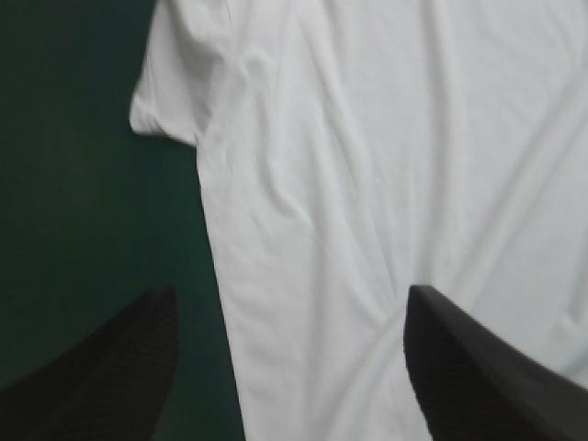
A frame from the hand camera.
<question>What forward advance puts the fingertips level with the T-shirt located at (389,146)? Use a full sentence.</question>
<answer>Along the gripper's pointing direction, the T-shirt located at (389,146) lies ahead of the fingertips by 26.0 cm.</answer>
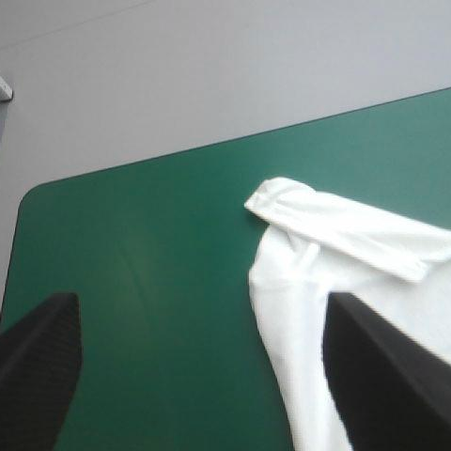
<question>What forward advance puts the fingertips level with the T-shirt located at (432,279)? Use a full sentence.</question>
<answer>Along the gripper's pointing direction, the T-shirt located at (432,279) lies ahead of the fingertips by 26.2 cm.</answer>
